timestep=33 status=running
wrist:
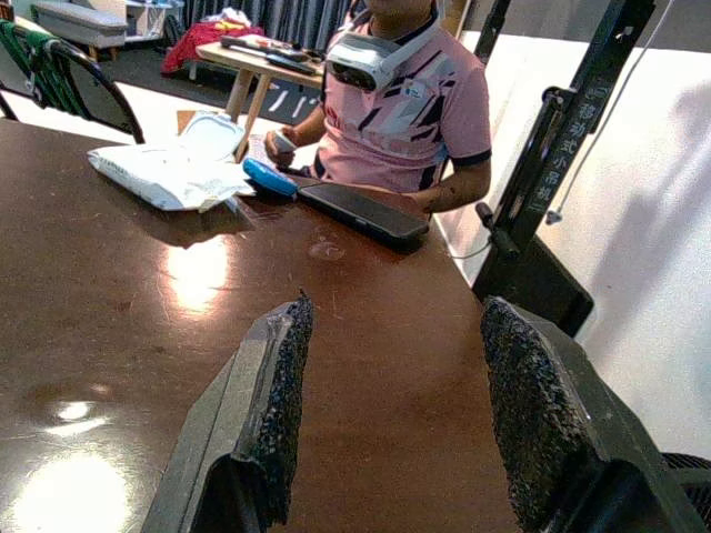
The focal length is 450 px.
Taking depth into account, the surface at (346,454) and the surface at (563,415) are 20.2 cm apart.
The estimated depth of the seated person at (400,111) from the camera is 91.1 cm.
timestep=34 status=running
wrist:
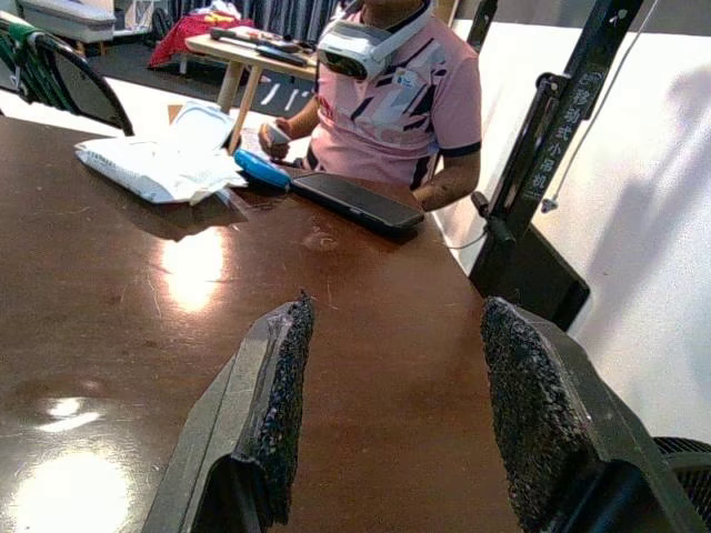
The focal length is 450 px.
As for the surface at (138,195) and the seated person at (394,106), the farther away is the seated person at (394,106).
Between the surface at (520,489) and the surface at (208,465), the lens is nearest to the surface at (208,465).
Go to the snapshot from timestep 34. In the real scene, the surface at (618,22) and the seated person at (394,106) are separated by 40.6 cm, point to point.
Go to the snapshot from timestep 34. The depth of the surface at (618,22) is 77.3 cm.
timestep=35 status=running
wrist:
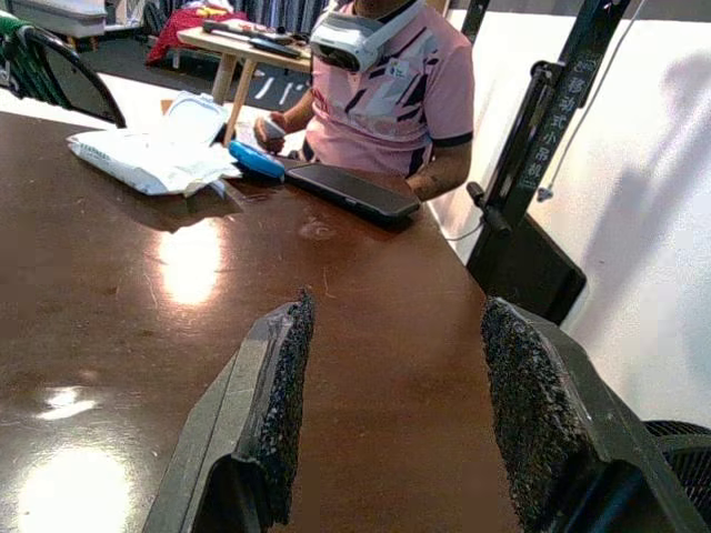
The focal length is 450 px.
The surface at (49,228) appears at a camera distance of 35.8 cm.
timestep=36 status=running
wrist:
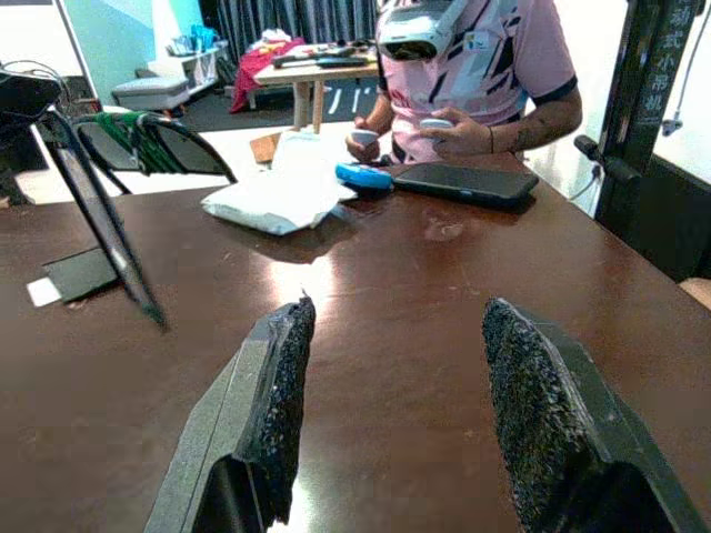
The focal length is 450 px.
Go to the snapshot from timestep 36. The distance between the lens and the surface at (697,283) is 84.7 cm.
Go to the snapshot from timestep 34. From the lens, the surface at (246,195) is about 51.7 cm away.
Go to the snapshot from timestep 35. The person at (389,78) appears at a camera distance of 89.3 cm.
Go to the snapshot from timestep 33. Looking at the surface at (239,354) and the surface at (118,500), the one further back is the surface at (118,500).
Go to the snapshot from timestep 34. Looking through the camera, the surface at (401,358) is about 32.7 cm away.
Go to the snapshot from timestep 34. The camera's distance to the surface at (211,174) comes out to 44.7 cm.
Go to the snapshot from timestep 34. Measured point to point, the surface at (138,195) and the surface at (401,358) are 31.3 cm apart.
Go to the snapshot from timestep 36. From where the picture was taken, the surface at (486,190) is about 50.3 cm away.
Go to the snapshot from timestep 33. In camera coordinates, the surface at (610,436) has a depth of 6.7 cm.
